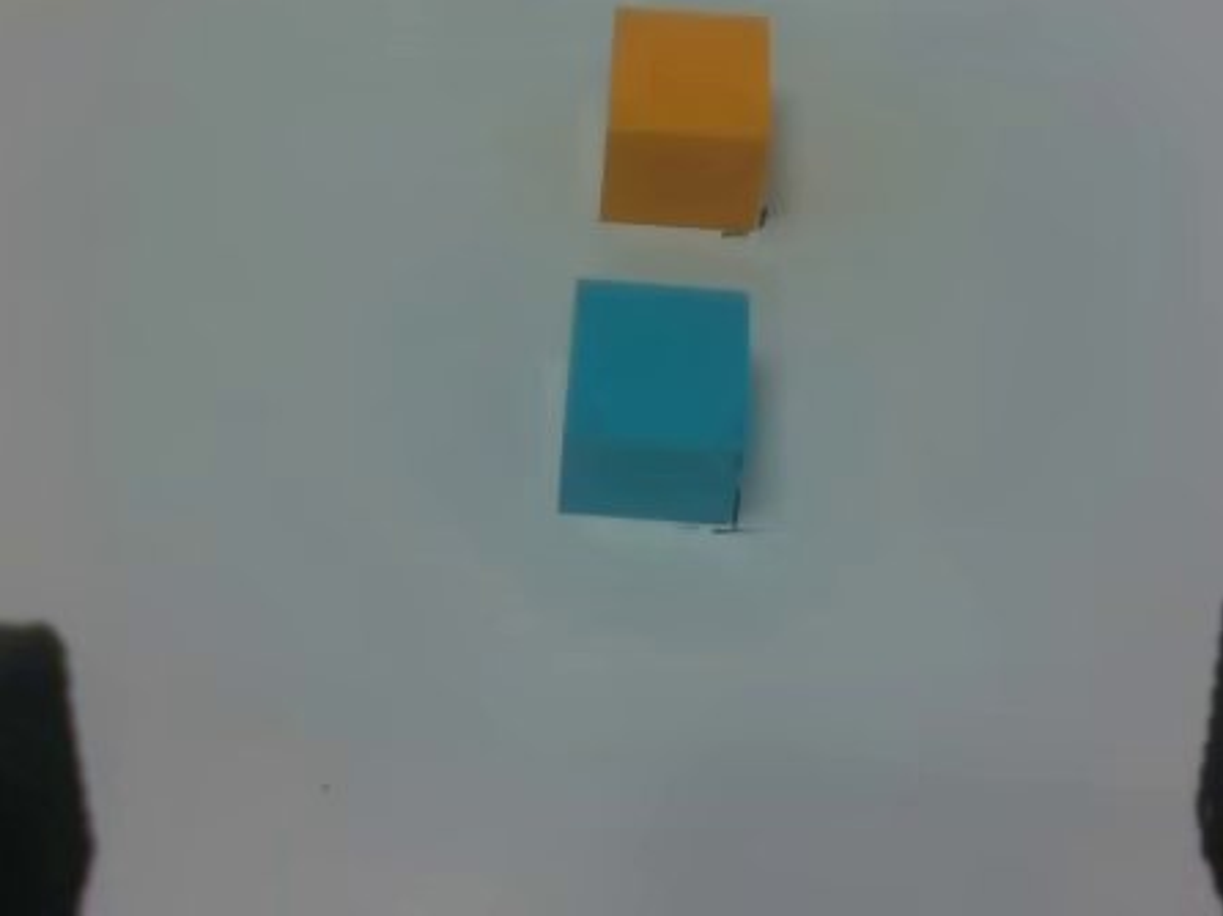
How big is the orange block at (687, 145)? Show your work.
Real size: about 5.5 cm
Edges: (681, 227), (697, 14)
Size in the image = sqrt((697 - 681)^2 + (227 - 14)^2) = 214 px
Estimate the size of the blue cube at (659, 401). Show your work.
Real size: about 5.4 cm
Edges: (649, 517), (669, 287)
Size in the image = sqrt((669 - 649)^2 + (517 - 287)^2) = 231 px
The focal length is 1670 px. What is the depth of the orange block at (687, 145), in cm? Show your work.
Depth = focal length * real size / size in the image = 1670 * 5.5 / 214 = 42.9 cm
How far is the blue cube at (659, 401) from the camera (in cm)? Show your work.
Depth = focal length * real size / size in the image = 1670 * 5.4 / 231 = 39.0 cm
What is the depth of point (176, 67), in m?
0.466
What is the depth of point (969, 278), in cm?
43.7
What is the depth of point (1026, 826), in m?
0.360
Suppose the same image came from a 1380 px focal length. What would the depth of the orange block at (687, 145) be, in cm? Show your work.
Depth = focal length * real size / size in the image = 1380 * 5.5 / 214 = 35.5 cm
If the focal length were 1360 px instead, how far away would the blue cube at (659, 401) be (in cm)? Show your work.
Depth = focal length * real size / size in the image = 1360 * 5.4 / 231 = 31.8 cm
